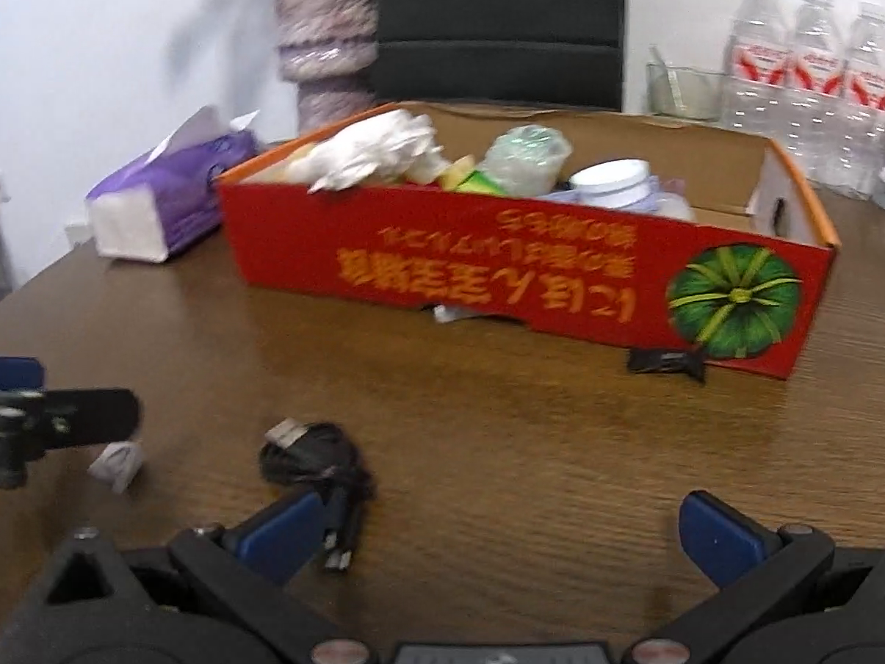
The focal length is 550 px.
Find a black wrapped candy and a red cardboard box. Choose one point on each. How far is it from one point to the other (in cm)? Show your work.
Black wrapped candy: pixel (670, 363), depth ≈ 23.4 cm
Red cardboard box: pixel (501, 277), depth ≈ 25.0 cm
Difference in the image plane ≈ 8.4 cm
Depth difference = 25.0 - 23.4 = 1.6 cm
Total distance = √(difference in the image plane² + depth difference²) = √(8.4² + 1.6²) = 8.6 cm
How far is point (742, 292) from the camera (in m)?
0.214
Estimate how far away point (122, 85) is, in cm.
70.9
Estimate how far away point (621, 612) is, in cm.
14.7
